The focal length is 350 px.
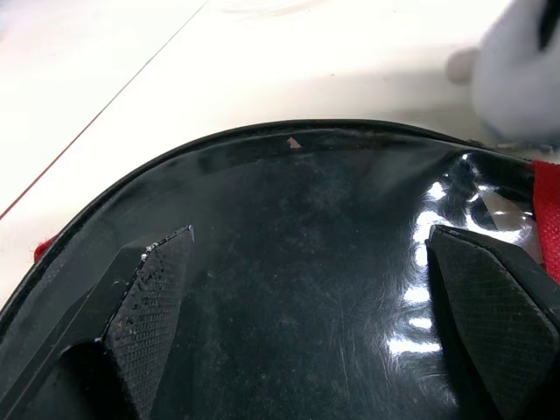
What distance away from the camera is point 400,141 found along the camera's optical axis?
0.125m

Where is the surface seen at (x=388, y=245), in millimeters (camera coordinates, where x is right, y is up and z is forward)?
(34, -10, 106)

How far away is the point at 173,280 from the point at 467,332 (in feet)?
0.236

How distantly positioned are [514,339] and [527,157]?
0.099m

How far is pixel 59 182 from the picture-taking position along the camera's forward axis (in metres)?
0.189

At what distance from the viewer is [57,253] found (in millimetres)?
119

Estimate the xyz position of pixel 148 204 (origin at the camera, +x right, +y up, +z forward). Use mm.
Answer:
(-50, 3, 132)

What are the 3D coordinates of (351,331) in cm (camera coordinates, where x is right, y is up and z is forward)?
(1.9, -3.2, 9.2)

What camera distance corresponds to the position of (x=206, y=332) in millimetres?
98

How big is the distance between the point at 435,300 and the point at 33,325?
0.119 meters

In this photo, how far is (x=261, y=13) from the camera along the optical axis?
1.012ft

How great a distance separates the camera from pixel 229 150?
5.41 inches

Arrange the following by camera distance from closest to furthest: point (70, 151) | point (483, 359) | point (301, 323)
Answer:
point (483, 359) < point (301, 323) < point (70, 151)

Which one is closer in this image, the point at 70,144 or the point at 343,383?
the point at 343,383

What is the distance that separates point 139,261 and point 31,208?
149 mm

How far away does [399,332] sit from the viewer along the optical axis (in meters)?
0.090

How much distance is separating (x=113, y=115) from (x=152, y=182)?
12.1 centimetres

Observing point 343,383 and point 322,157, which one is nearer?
point 343,383

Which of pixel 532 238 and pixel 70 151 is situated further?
pixel 70 151

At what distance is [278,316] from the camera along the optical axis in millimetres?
97

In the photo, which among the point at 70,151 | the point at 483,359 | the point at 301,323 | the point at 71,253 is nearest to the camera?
the point at 483,359

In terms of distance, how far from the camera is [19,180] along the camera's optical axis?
19.4 cm

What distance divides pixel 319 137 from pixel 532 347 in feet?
0.312
